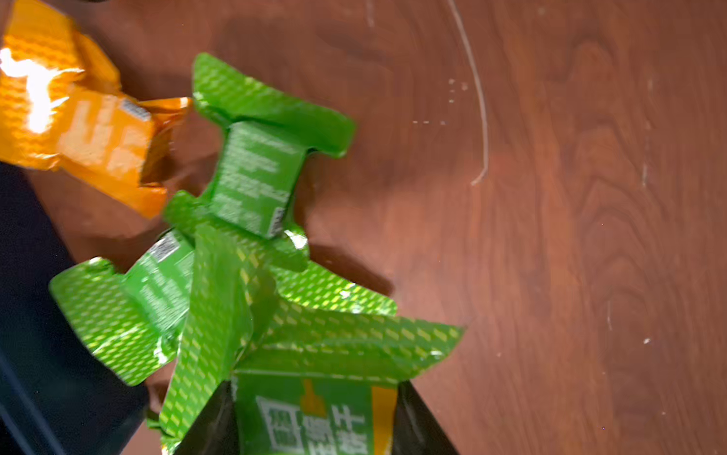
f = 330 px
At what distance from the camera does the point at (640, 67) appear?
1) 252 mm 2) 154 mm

2

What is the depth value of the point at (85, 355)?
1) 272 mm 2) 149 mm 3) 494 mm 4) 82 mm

2

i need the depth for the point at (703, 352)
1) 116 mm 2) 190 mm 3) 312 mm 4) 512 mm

2

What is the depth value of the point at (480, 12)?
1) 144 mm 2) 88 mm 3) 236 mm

1

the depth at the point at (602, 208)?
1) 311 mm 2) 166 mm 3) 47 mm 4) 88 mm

2

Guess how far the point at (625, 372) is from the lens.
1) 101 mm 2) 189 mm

2

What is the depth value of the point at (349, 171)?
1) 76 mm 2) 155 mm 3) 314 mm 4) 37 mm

2

